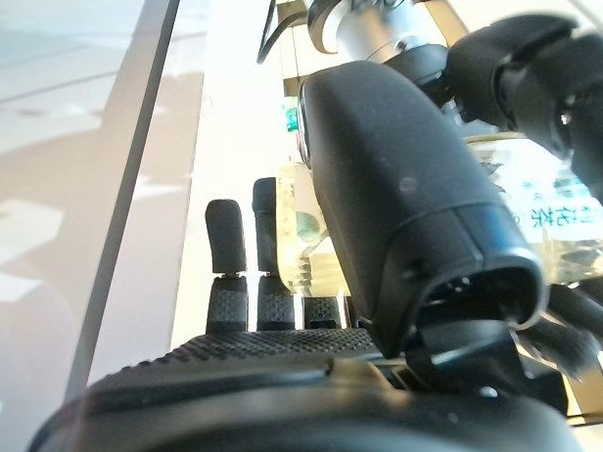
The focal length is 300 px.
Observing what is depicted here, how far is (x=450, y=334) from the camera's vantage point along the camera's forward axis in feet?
0.164

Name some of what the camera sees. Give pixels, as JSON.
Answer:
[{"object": "bottle", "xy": [541, 210]}]

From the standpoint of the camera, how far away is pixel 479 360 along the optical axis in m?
0.049

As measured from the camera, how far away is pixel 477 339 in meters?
0.050

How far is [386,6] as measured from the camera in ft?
0.552

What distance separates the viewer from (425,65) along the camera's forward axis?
0.168 m

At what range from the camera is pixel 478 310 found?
51mm

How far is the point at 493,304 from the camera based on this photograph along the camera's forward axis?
52 mm
